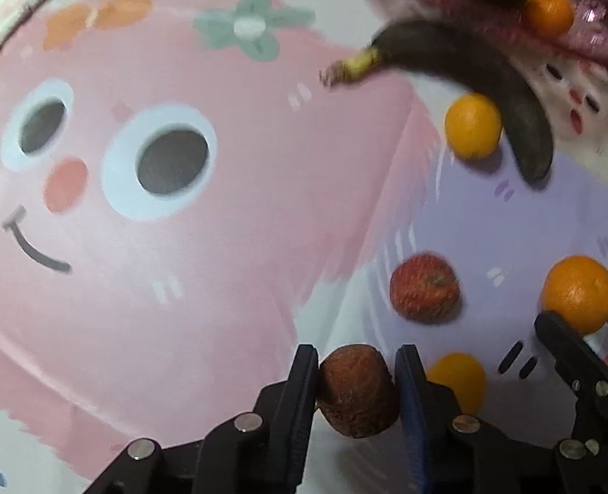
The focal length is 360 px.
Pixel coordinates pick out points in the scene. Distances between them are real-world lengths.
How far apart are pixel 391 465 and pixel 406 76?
0.721 ft

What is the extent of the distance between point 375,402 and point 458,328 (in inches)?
3.28

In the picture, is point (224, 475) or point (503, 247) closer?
point (224, 475)

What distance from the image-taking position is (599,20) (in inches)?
6.95

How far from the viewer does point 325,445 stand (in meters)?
0.150

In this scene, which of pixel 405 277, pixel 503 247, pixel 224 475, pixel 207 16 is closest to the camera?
pixel 224 475

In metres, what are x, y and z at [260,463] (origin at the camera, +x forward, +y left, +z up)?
(0.069, 0.011, -0.048)

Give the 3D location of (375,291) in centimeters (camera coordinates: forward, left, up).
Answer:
(16.7, -3.4, -2.1)

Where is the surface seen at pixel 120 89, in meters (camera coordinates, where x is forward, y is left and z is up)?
(0.184, 0.116, 0.097)

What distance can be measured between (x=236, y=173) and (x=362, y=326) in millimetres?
97

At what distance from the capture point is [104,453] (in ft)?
0.468

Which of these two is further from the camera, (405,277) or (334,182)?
(334,182)

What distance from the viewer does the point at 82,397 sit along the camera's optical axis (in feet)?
0.487

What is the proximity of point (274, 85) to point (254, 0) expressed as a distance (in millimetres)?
83

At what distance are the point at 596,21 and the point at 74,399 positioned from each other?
1.500 ft

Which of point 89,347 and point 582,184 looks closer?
point 89,347

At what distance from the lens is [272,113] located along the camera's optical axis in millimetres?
184

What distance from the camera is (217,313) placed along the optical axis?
0.529ft

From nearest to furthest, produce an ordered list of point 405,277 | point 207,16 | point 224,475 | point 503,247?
point 224,475 → point 405,277 → point 503,247 → point 207,16

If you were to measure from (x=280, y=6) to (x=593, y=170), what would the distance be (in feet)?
0.823

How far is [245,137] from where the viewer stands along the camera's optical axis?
180 millimetres

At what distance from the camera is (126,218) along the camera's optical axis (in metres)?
0.168

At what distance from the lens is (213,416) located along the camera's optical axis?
0.151m
